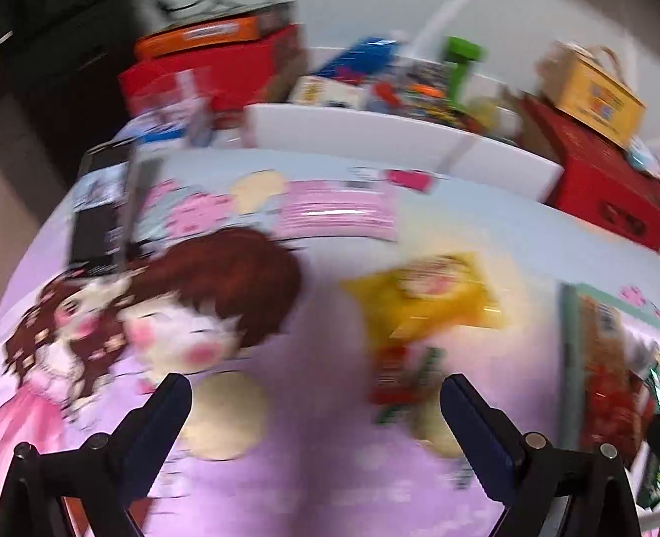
**Does point <465, 115> or the yellow snack bag sit farther from the camera? If it isn't there, say "NOT_FOUND".**
Point <465, 115>.

